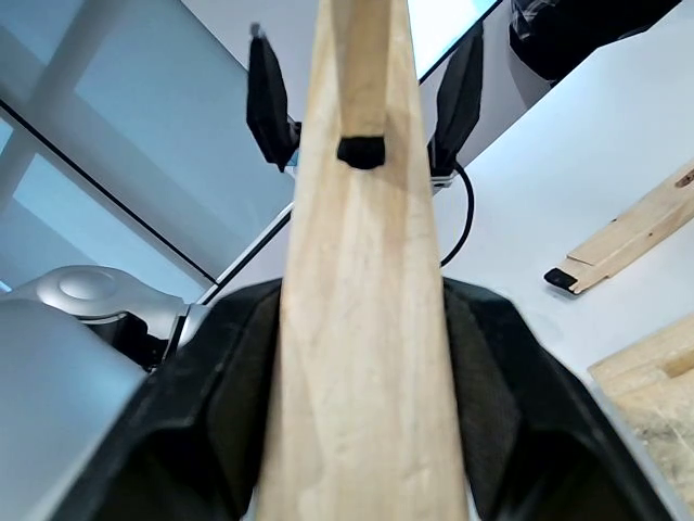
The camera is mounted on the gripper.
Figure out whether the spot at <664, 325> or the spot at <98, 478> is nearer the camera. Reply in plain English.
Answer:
The spot at <98, 478> is nearer the lens.
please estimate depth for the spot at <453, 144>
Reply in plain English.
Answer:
Close to 151 mm.
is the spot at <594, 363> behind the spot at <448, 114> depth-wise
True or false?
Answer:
true
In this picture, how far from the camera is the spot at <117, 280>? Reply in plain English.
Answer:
That's 293 mm.
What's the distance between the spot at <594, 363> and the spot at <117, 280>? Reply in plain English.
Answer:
Roughly 389 mm.
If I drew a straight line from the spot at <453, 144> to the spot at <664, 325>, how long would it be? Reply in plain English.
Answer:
Estimated: 196 mm.
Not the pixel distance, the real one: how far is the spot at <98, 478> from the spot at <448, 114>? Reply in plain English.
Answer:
Best guess: 159 mm.
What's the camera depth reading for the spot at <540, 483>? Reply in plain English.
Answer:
Roughly 53 mm.
